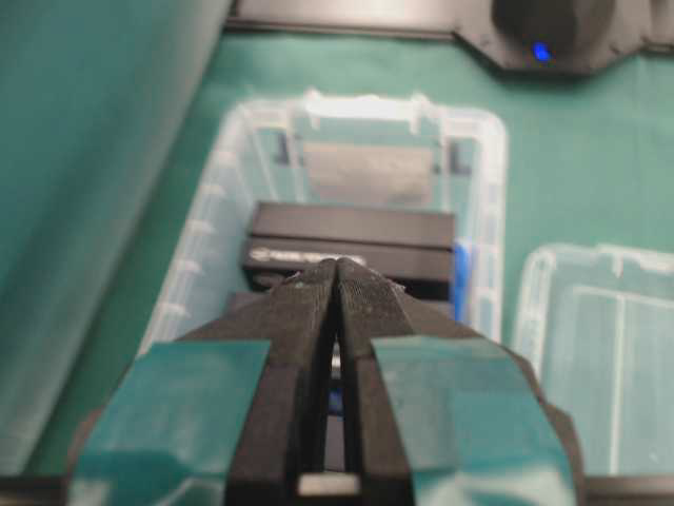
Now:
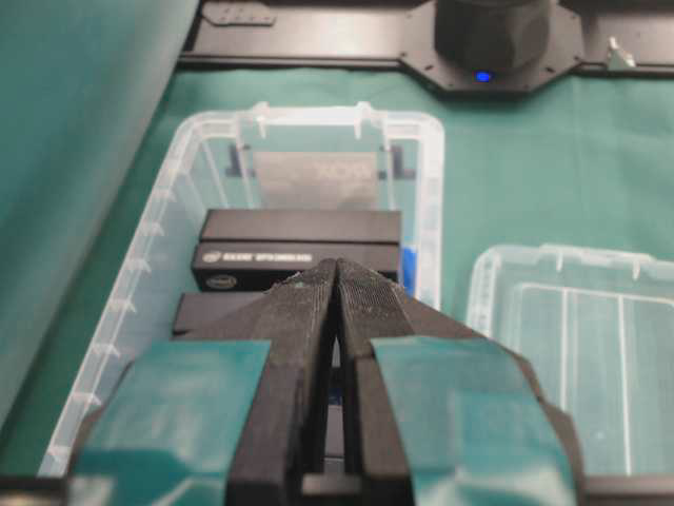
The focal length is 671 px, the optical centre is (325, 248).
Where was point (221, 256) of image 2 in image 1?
[270, 254]
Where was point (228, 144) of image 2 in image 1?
[277, 134]
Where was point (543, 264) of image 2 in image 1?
[600, 266]
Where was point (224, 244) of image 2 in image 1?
[273, 240]
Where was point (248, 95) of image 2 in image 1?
[296, 66]
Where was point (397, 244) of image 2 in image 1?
[450, 249]
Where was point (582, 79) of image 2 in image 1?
[649, 60]
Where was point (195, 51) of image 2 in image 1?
[240, 15]
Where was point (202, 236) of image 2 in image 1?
[251, 231]
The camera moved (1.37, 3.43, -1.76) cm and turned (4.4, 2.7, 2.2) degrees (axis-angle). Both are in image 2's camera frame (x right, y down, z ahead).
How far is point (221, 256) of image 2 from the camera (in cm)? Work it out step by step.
Same point in image 1: (270, 254)
Lens distortion: small
Corrected for the turn = (270, 254) rotated by (-4.4, -2.7, -2.2) degrees = (239, 309)
Parallax in y = 309 − 256 = 53 px
Pixels from centre = 309 − 248 = 61 px
Depth = (focal length × move down − pixels from centre × move ahead) / parallax = (671 × 3.43 − 61 × (-1.76)) / 53 = (2301.53 − (-107.36)) / 53 = 2408.89 / 53 = 45.5 cm
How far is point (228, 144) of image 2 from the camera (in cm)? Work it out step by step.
Same point in image 1: (277, 134)
Lens distortion: small
Corrected for the turn = (277, 134) rotated by (-4.4, -2.7, -2.2) degrees = (242, 189)
Parallax in y = 189 − 144 = 45 px
Pixels from centre = 189 − 248 = -59 px
Depth = (focal length × move down − pixels from centre × move ahead) / parallax = (671 × 3.43 − (-59) × (-1.76)) / 45 = (2301.53 − 103.84) / 45 = 2197.69 / 45 = 48.8 cm
